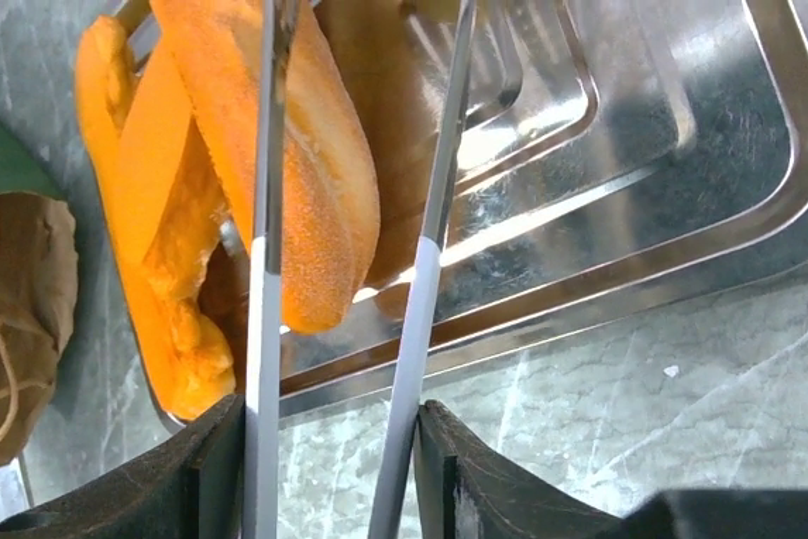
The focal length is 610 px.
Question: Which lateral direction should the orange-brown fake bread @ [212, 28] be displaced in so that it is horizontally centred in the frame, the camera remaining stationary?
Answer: right

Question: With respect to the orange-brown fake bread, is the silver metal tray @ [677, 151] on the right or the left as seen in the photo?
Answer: right

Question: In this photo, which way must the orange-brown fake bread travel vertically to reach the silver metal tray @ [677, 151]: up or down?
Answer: down

